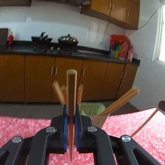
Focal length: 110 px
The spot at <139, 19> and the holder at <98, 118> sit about 233 cm from each other.
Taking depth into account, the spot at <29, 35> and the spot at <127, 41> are 185 cm apart.
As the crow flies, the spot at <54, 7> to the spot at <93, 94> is 163 cm.
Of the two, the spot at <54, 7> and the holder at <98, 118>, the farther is the spot at <54, 7>.
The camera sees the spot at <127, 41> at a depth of 200 cm.
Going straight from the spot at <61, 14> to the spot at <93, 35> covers 73 cm.
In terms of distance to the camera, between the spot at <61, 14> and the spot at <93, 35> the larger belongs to the spot at <93, 35>.
